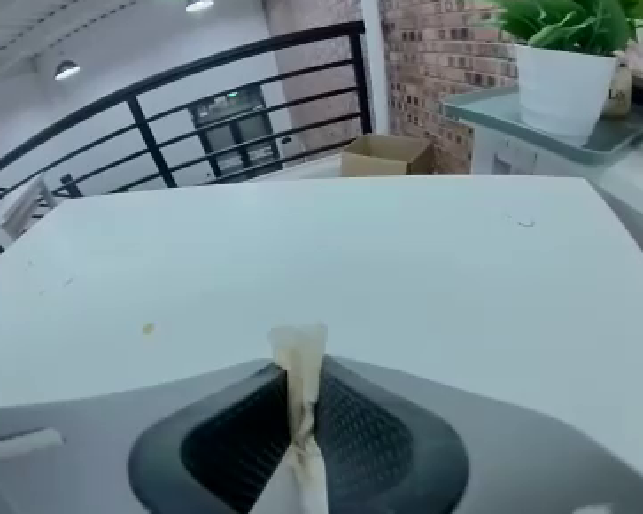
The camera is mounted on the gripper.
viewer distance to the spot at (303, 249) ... 17.8 centimeters
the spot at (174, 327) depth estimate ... 14.8 centimeters
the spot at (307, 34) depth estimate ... 118.5 centimeters
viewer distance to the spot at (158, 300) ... 16.6 centimeters
